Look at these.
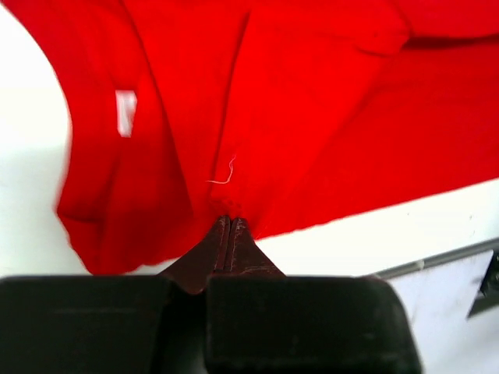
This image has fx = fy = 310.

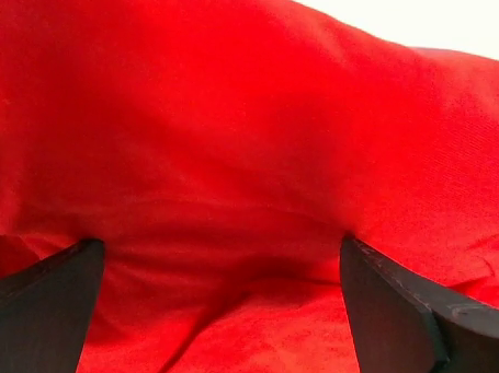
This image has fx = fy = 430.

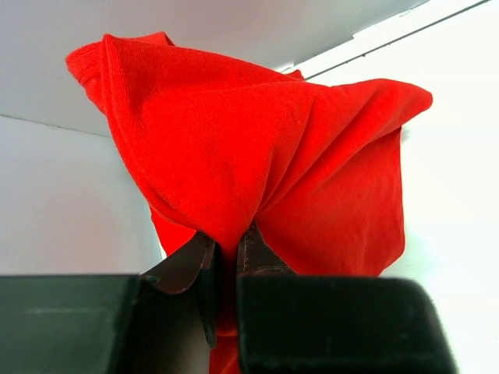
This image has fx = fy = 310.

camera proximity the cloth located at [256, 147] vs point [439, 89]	the cloth located at [256, 147]
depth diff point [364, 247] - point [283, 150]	9 centimeters
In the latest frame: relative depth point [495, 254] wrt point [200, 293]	22 centimeters
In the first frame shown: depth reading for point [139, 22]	18 centimeters
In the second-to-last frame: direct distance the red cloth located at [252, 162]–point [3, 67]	7 centimeters
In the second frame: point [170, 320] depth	17 centimeters
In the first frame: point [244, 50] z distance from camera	21 centimeters
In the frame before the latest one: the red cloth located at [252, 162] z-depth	13 centimeters
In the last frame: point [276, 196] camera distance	15 centimeters
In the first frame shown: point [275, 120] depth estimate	23 centimeters
